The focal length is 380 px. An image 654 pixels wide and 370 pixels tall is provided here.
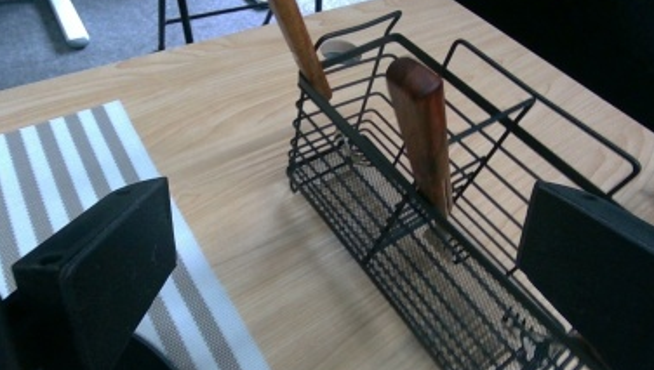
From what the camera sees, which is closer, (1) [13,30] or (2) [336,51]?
(2) [336,51]

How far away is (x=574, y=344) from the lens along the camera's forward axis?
0.14 meters

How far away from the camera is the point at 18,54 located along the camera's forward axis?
1.18 meters

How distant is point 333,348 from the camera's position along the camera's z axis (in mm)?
246

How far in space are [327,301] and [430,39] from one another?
380 millimetres

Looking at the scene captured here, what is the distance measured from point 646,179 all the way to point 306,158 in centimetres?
35.5

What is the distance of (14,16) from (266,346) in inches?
65.24

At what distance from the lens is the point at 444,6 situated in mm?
556

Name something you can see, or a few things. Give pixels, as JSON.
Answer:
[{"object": "basket", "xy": [428, 226]}]

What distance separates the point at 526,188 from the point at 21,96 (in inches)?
18.56

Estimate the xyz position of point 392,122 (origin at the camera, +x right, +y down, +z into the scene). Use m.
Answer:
(0.065, -0.063, 0.383)

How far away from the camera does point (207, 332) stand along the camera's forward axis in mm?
238

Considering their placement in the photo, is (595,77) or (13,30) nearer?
(595,77)

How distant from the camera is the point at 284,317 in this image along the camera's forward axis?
253 millimetres

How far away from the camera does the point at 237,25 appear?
4.649ft

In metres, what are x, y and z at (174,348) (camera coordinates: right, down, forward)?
(-0.094, 0.101, 0.229)

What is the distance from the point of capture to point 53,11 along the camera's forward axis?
1.34 m
